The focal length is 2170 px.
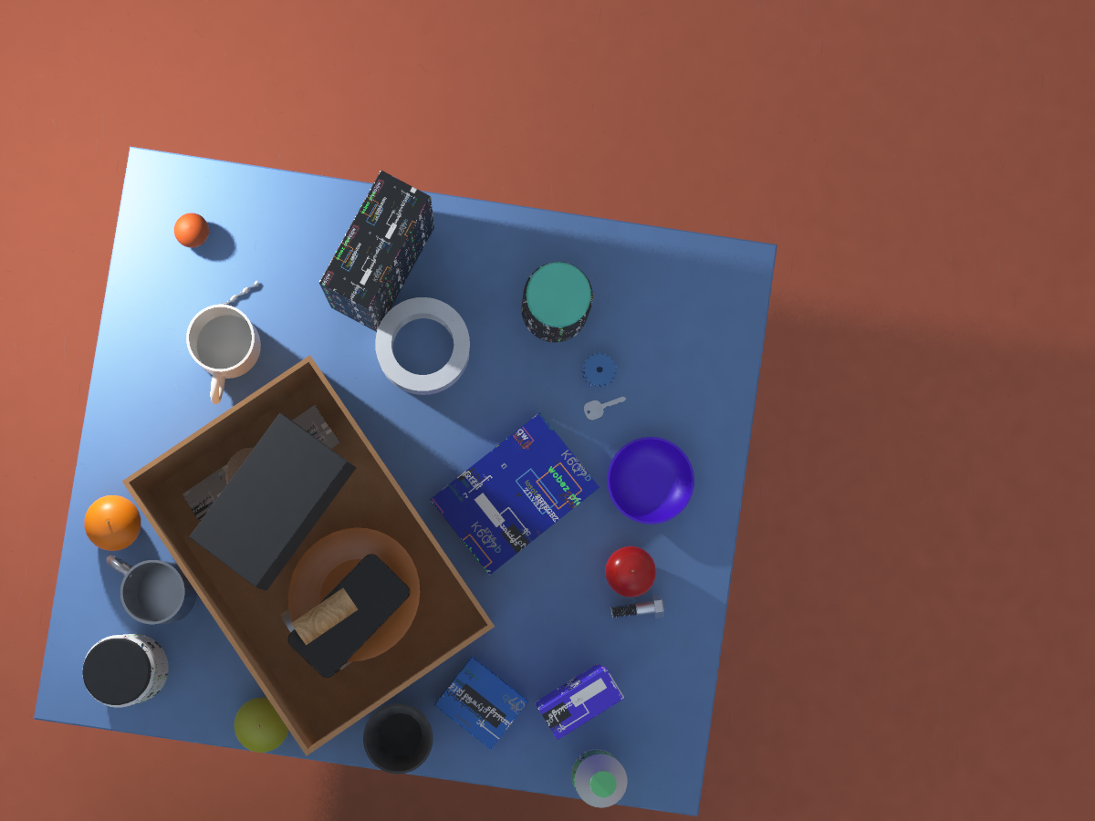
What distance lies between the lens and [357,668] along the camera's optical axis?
2647 mm

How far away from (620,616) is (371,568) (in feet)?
1.041

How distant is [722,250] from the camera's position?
271.1 centimetres

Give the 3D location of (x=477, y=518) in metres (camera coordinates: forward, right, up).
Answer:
(2.640, -0.085, -0.132)

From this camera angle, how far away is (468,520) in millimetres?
2640

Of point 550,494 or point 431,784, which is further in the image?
point 431,784

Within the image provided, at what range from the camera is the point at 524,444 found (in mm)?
2650

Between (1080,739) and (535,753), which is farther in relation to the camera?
(1080,739)

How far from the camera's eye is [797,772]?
3310 millimetres

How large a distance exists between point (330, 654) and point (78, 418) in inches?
37.26

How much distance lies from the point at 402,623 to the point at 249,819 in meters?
0.848

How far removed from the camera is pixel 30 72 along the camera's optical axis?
11.056ft

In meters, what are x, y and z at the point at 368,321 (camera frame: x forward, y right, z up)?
(2.616, -0.216, 0.107)

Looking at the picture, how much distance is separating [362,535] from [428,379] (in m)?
0.207

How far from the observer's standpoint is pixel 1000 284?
338.9cm

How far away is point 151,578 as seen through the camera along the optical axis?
2.647 meters
